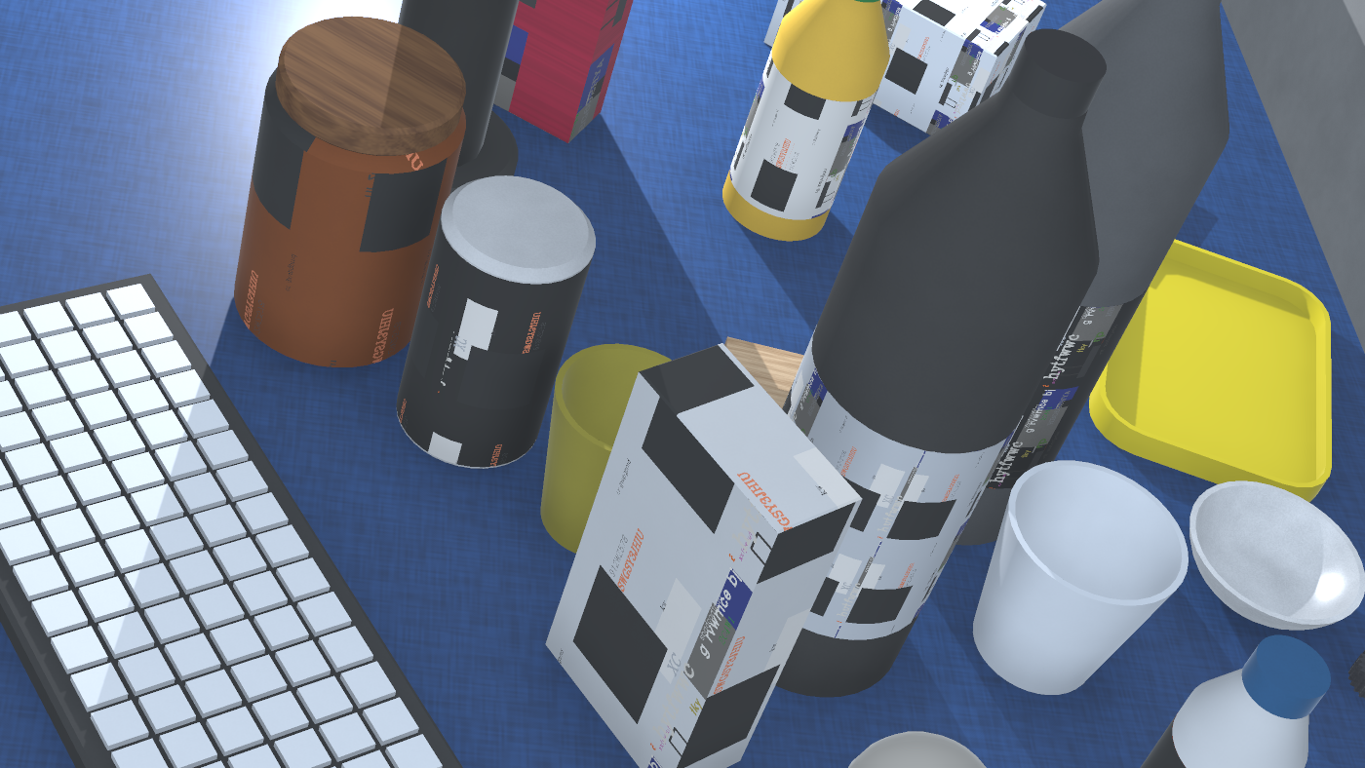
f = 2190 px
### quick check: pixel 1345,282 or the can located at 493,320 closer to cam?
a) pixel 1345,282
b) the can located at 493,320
b

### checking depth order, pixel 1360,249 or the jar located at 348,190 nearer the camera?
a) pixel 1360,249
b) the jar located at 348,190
b

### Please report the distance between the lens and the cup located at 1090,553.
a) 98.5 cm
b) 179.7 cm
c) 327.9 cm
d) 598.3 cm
a

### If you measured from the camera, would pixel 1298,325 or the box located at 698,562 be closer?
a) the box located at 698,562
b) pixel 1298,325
a

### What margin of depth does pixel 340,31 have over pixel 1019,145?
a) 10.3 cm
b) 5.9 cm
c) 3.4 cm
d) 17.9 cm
d

